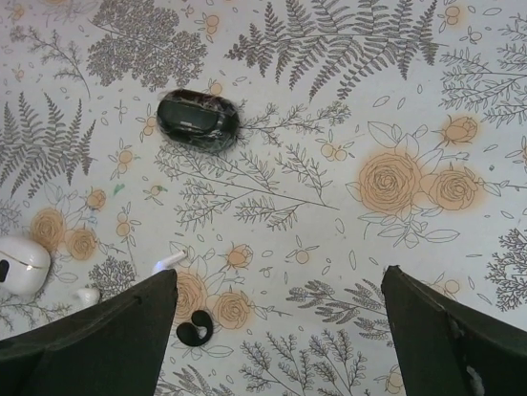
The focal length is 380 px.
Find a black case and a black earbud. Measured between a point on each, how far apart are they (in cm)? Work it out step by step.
Black case: pixel (199, 120), depth: about 26.8 cm
Black earbud: pixel (199, 327), depth: about 27.6 cm
Offset across the image: about 15.0 cm
Depth offset = 27.6 - 26.8 = 0.8 cm
Distance = sqrt(offset across the image^2 + depth offset^2) = sqrt(15.0^2 + 0.8^2) = 15.0 cm
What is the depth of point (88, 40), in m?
0.339
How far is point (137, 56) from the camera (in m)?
0.321
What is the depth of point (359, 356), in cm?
24.5
